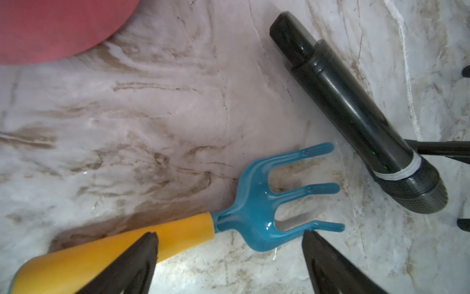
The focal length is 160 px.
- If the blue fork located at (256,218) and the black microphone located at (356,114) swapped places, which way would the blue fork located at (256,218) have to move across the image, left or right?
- right
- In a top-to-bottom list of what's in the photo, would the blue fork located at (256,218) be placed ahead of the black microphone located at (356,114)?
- no
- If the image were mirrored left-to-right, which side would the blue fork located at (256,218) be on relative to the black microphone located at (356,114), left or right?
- right
